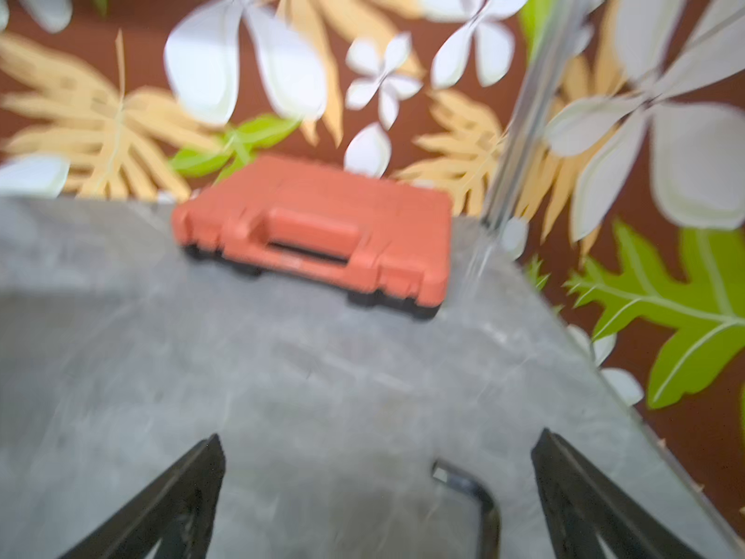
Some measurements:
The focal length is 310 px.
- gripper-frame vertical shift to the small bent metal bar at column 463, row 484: down by 10.0 cm
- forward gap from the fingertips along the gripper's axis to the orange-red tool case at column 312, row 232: 22.7 cm
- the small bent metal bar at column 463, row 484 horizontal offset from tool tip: right by 5.5 cm
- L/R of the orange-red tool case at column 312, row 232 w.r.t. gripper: left
